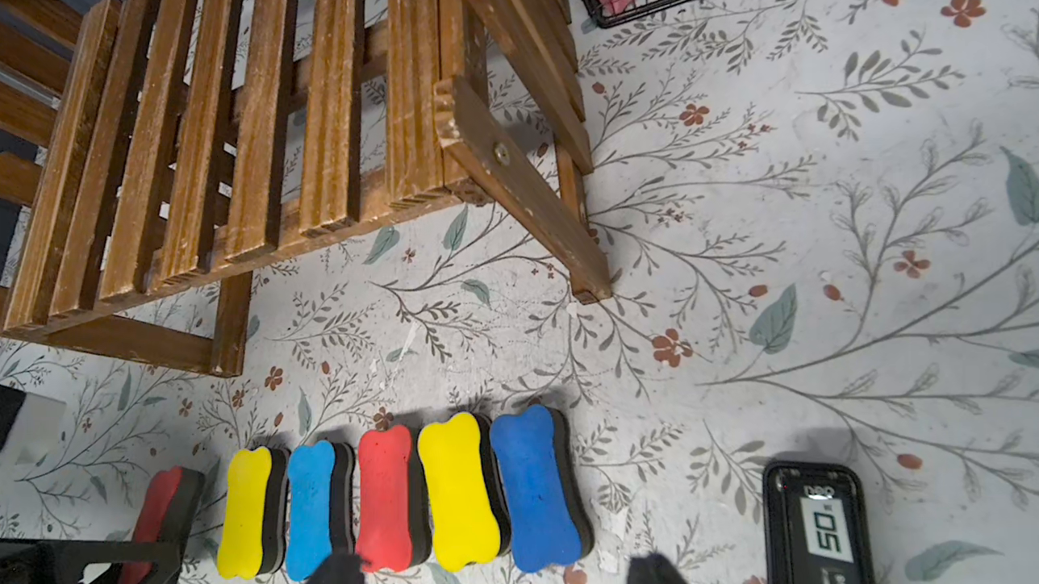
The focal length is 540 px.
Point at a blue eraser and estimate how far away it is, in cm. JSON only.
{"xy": [552, 535], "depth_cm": 25.7}
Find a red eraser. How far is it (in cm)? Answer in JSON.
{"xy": [397, 535], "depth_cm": 29.5}
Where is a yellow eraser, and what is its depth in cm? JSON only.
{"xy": [472, 535], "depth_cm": 27.7}
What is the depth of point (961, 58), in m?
0.263
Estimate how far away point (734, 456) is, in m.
0.254
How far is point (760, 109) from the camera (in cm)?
29.9
